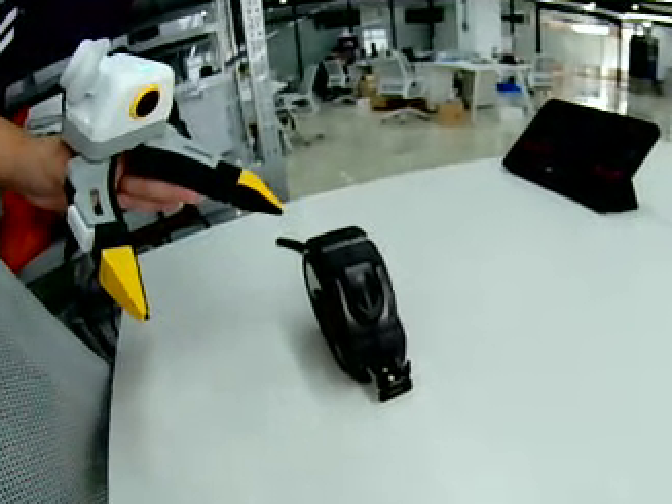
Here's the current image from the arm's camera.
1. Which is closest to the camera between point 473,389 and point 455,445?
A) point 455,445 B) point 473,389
A) point 455,445
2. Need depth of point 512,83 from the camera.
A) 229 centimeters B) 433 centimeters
B) 433 centimeters
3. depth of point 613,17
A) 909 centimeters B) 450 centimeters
B) 450 centimeters
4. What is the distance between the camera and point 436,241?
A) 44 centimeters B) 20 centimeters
A) 44 centimeters
